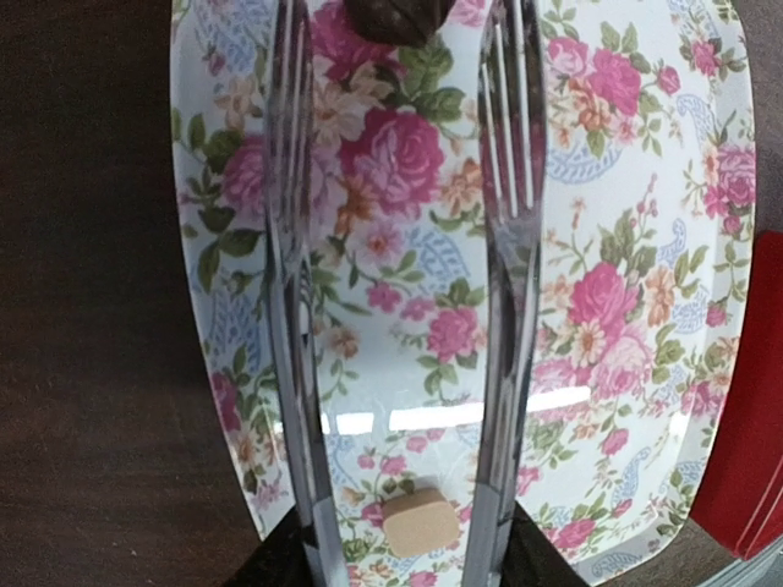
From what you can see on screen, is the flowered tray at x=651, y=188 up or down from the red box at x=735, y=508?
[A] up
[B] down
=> A
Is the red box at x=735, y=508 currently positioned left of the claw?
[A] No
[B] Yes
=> A
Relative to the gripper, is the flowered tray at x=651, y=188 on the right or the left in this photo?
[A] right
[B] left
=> A
